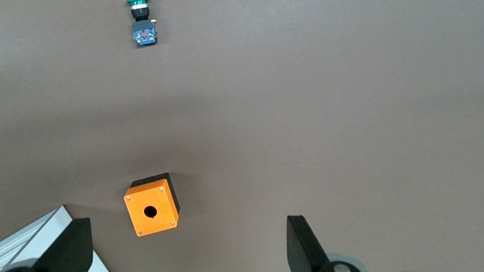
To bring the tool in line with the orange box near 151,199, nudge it left.
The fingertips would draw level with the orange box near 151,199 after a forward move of 0.379 metres.
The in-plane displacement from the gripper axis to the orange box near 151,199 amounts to 0.086 metres left and 0.149 metres down.
